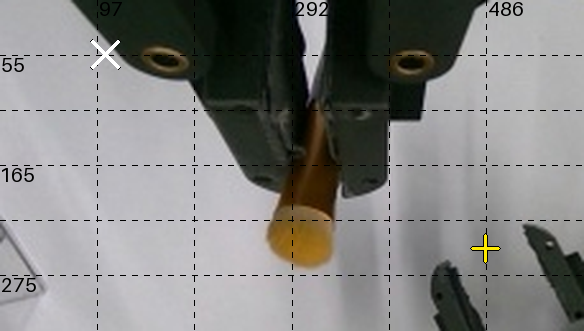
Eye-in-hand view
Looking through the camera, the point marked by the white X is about 256mm away.
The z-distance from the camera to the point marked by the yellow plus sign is 310mm.
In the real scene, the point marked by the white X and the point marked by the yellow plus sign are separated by 221mm, point to point.
